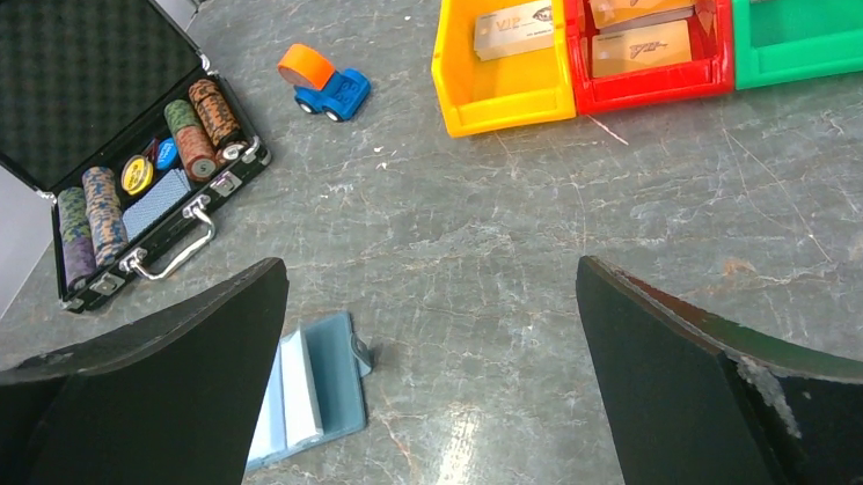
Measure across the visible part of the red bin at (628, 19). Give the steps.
Physical span ≈ 12.1 cm
Edges: (566, 22), (731, 16)
Span in the image = √((731 - 566)² + (22 - 16)²) = 165 px
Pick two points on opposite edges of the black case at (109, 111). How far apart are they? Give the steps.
Physical span ≈ 30.0 cm
Edges: (11, 173), (202, 54)
Span in the image = √((202 - 11)² + (173 - 54)²) = 225 px
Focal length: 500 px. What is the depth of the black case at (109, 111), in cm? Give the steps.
Depth = focal length × physical span / span in the image = 500 × 30.0 / 225 = 66.7 cm
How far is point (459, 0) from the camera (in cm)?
51.3
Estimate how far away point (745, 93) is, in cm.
41.1
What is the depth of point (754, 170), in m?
0.38
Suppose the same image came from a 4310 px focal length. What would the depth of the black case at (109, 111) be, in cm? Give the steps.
Depth = focal length × physical span / span in the image = 4310 × 30.0 / 225 = 574.7 cm
